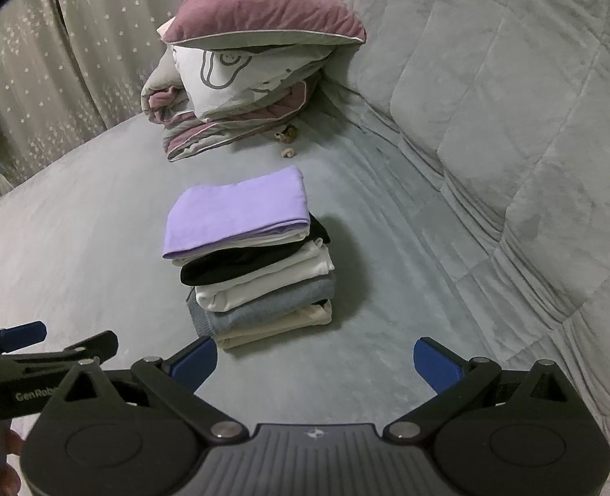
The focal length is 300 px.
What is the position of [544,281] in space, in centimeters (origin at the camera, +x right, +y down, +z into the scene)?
(29.5, 3.6, 28.5)

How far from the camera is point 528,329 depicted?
1.048 ft

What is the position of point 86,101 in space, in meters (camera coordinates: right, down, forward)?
(-1.735, -1.199, 1.722)

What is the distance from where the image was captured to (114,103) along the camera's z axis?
1862mm

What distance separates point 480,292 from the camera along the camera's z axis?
399 millimetres

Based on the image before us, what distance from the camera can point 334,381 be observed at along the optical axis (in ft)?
1.345

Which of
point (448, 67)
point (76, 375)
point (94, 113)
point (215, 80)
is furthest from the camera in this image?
point (94, 113)

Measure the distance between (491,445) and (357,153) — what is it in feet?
2.301

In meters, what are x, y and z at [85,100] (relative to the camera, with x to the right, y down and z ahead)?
(-1.749, -1.207, 1.712)

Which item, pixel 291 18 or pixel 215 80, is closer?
pixel 291 18

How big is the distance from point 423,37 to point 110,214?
2.896ft

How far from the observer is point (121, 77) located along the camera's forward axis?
1.747 meters

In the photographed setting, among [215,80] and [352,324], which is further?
[215,80]

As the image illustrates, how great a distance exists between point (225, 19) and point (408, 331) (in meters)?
0.662

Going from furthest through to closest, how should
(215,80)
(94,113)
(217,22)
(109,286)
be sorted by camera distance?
(94,113)
(215,80)
(109,286)
(217,22)

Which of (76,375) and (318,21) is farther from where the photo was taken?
(318,21)

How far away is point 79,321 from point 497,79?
2.921 feet

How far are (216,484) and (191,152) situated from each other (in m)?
0.943

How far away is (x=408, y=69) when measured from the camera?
452 millimetres

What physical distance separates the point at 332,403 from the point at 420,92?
509 millimetres

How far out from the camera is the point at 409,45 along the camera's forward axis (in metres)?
0.438

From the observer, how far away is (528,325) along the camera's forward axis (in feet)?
1.050

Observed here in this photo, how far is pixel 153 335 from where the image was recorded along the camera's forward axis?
498mm
